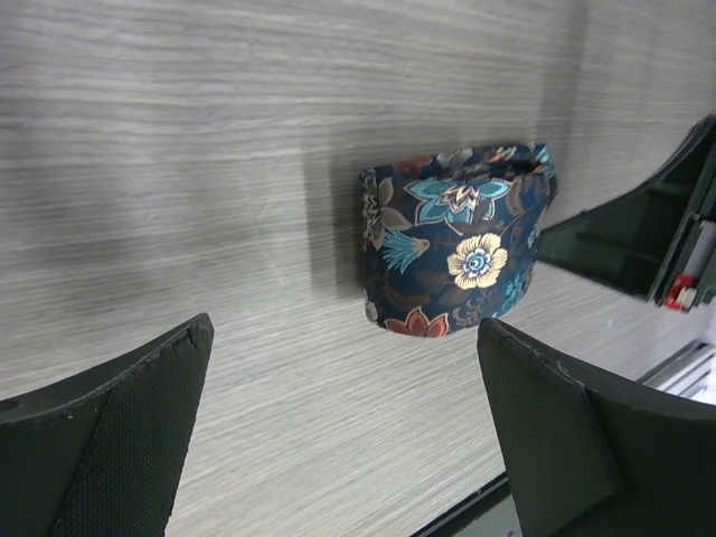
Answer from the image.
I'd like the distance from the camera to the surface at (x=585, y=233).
I'd estimate 26.4 cm.
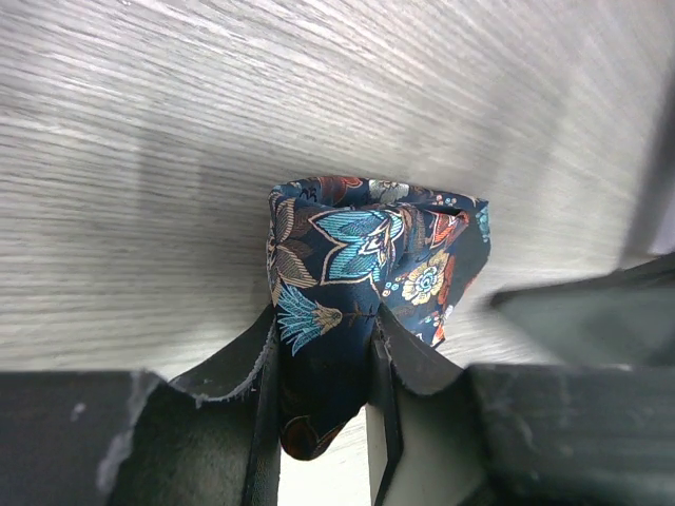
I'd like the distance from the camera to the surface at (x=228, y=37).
I'd estimate 12.2 cm.
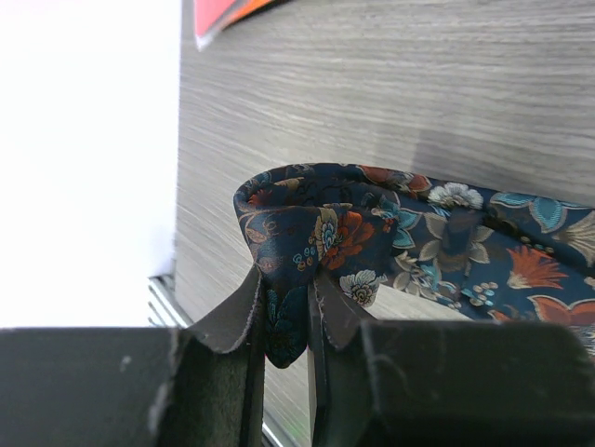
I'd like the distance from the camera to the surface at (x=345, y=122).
I'd estimate 22.9 cm.
